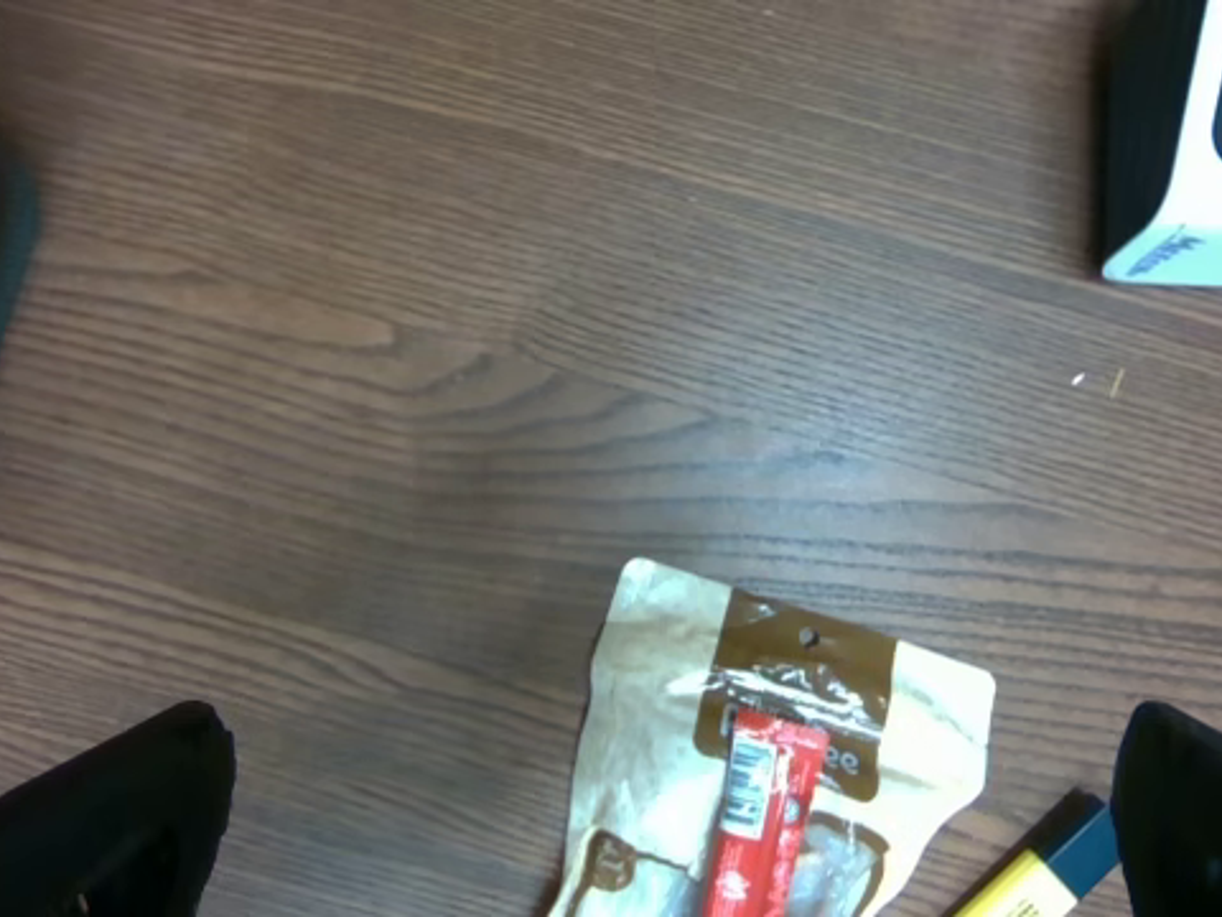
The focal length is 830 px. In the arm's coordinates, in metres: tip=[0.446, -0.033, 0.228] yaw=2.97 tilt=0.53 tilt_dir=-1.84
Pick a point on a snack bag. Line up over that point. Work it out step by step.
Snack bag: at (711, 650)
Spot straight below the gripper: (625, 588)
Error right in the image ≈ 0.034 m
Error up in the image ≈ -0.024 m
Image right, in the arm's axes = (cos(yaw), sin(yaw)) = (cos(2.97), sin(2.97)) = (-0.985, 0.171)
Image up, in the arm's axes = (-sin(yaw), cos(yaw)) = (-0.171, -0.985)
Move = error right · image right + error up · image up = 0.034 · (-0.985, 0.171) + (-0.024) · (-0.171, -0.985) = (-0.029, 0.029) m
Target = tip + move = (0.446, -0.033) + (-0.029, 0.029) = (0.417, -0.004) m
Distance to move = √((-0.029)² + 0.029²) = 0.041 m
Already lined up (within 0.02 m)? 0.041 ≥ 0.02, so no
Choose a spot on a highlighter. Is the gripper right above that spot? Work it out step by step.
Highlighter: at (1055, 869)
Spot straight below the gripper: (625, 588)
Error right in the image ≈ 0.165 m
Error up in the image ≈ -0.105 m
Image right, in the arm's axes = (cos(yaw), sin(yaw)) = (cos(2.97), sin(2.97)) = (-0.985, 0.171)
Image up, in the arm's axes = (-sin(yaw), cos(yaw)) = (-0.171, -0.985)
Move = error right · image right + error up · image up = 0.165 · (-0.985, 0.171) + (-0.105) · (-0.171, -0.985) = (-0.145, 0.132) m
Target = tip + move = (0.446, -0.033) + (-0.145, 0.132) = (0.301, 0.099) m
Distance to move = √((-0.145)² + 0.132²) = 0.196 m
Lined up (within 0.02 m)? 0.196 ≥ 0.02, so no
